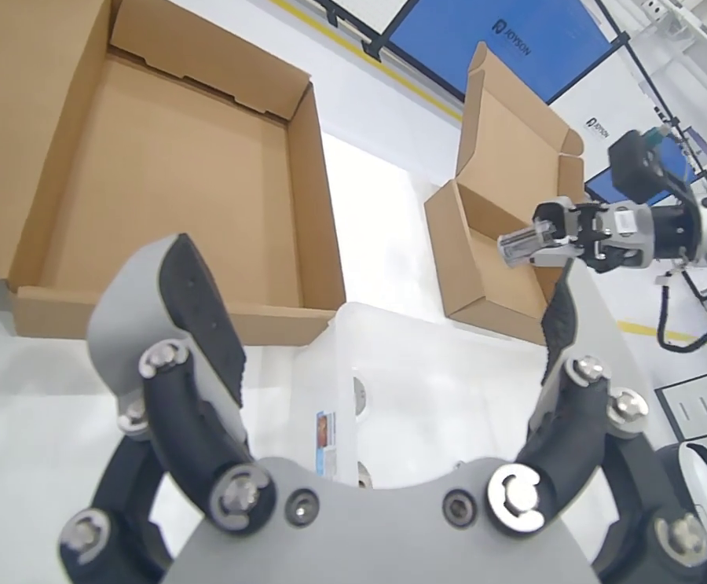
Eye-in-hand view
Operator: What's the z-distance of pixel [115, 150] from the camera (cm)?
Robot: 33.4 centimeters
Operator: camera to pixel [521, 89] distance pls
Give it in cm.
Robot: 62.3 centimeters
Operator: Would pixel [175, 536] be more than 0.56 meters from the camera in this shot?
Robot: nope
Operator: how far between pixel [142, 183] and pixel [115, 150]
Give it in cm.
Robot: 3.9 centimeters
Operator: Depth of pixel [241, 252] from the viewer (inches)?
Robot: 14.5 inches
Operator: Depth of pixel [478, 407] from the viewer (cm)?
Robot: 47.8 centimeters
